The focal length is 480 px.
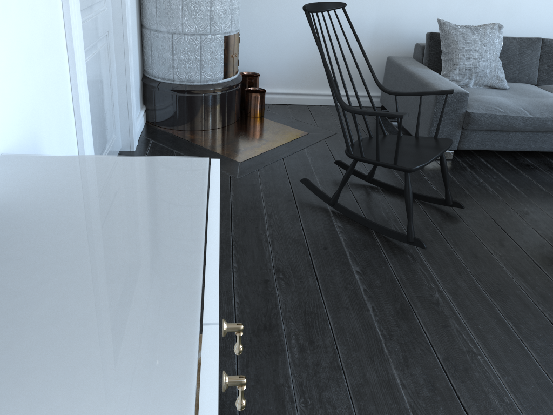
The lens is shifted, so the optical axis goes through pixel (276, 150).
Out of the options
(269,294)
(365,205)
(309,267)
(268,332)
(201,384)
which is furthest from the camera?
(365,205)

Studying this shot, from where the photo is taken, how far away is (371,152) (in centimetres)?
236

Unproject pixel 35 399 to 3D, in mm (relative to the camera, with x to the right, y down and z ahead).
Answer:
(-3958, 4081, 7805)

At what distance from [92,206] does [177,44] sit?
7434mm

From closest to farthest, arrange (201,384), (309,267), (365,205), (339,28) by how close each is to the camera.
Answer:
(201,384)
(309,267)
(365,205)
(339,28)

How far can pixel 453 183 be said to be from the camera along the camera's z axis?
289 centimetres

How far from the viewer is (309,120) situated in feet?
12.4

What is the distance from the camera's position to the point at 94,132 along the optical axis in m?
2.36

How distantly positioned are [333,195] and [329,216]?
0.12 meters

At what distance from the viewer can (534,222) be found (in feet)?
8.29

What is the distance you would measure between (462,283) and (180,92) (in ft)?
7.09

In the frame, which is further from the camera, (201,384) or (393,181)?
(393,181)

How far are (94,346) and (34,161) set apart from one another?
3.82 meters

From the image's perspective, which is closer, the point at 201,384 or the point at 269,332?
the point at 201,384

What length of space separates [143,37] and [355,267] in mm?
2216

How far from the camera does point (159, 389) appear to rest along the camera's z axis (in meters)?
8.30

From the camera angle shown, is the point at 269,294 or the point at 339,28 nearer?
the point at 269,294

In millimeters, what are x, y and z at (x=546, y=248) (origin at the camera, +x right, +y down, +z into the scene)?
(1306, 472, 2303)

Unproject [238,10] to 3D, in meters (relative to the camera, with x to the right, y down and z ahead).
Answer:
(-0.27, -1.00, 3.38)

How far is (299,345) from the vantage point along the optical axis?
5.38 feet

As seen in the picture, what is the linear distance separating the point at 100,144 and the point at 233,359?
1395mm

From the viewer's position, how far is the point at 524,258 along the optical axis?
2210mm

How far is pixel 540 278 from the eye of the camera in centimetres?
208
